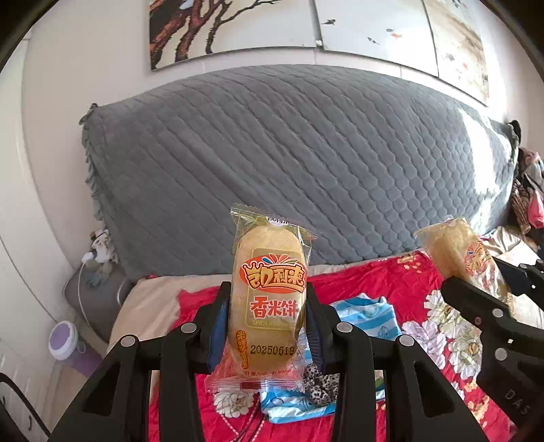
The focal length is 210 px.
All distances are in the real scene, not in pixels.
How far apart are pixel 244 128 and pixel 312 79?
0.243 meters

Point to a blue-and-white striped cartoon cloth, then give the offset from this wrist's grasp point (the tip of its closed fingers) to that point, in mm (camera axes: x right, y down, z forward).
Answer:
(367, 312), offset (223, 144, 283)

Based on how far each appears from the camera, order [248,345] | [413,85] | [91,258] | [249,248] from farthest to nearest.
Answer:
[91,258] > [413,85] > [249,248] > [248,345]

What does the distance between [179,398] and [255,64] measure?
31.85 inches

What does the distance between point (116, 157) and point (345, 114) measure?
66.4 cm

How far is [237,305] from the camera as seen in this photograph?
0.095 m

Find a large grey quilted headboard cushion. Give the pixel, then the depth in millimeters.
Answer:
(288,163), 526 millimeters

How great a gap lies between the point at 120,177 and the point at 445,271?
70.3 centimetres

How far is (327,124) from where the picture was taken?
1.594 feet

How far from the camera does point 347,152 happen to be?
1.692 ft

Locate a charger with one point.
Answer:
(87, 257)

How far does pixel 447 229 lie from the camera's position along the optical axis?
9.5 centimetres

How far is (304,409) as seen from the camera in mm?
277

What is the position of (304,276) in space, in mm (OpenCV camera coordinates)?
(18, 23, 105)

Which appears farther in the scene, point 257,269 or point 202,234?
point 202,234

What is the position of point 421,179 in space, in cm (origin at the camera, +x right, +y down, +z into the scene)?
(51.0, -17.9, 54.9)

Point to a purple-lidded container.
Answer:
(62, 340)

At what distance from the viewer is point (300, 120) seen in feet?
1.580

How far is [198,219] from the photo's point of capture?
568 mm

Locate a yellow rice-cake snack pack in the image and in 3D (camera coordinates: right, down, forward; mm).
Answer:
(268, 292), at (0, 28, 97)

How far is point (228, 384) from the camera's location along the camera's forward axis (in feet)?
0.282

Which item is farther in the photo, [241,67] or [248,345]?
[241,67]

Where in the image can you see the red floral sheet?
(384,275)
